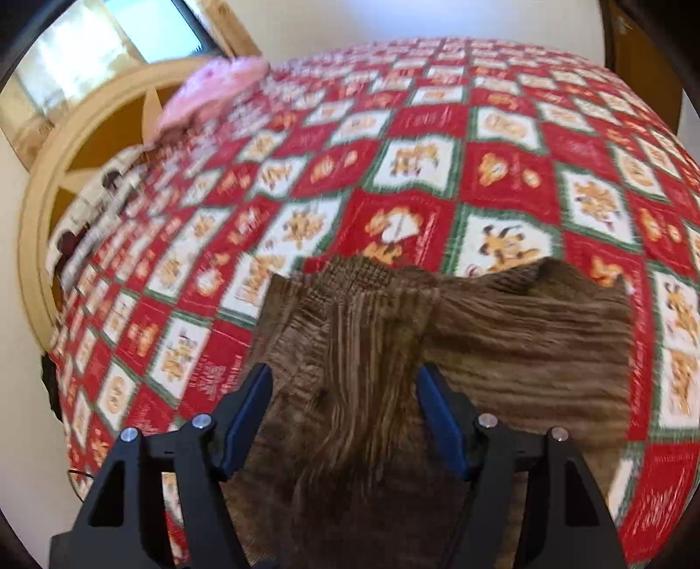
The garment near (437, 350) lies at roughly twelve centimetres from the camera.
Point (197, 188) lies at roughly forty-one centimetres from the camera.
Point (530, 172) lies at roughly eighteen centimetres from the camera.
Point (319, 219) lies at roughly twenty-four centimetres from the camera.
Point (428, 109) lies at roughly twenty-seven centimetres from the camera.
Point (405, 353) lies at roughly twelve centimetres from the camera.
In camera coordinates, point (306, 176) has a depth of thirty centimetres.
